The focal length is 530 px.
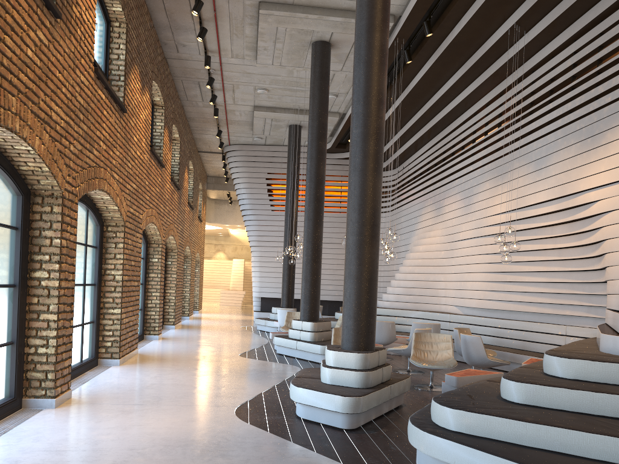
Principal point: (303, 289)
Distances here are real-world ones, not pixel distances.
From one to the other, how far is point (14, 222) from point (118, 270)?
311 cm

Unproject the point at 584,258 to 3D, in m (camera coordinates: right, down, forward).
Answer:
(4.31, -0.48, 8.17)

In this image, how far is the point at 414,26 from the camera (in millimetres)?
9216

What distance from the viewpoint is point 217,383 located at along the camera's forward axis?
7249 millimetres

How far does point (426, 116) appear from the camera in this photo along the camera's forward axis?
1289 cm

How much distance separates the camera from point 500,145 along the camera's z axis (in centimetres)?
997

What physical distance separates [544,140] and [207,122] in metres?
10.5

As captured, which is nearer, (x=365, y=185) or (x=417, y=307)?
(x=365, y=185)

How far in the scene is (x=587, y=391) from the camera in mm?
3782

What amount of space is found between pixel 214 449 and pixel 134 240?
5.61 meters

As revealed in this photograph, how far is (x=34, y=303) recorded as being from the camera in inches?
216

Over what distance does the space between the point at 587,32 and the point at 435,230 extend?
6088 mm

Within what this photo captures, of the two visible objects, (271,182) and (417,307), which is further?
(271,182)

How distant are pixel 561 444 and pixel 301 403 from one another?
2.61m

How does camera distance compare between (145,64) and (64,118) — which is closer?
(64,118)

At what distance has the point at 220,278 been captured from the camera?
36.7m

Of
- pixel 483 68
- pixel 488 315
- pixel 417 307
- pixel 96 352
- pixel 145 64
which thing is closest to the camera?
pixel 96 352

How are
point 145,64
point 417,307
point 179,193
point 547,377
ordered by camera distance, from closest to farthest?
1. point 547,377
2. point 145,64
3. point 417,307
4. point 179,193

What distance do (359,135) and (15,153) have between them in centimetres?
335

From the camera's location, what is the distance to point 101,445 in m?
4.36

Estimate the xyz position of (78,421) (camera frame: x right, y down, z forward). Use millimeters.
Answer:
(-2135, 1251, 5056)

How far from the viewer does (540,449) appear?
352cm

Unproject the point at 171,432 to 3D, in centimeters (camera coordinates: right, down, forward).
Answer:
(-119, 129, 481)
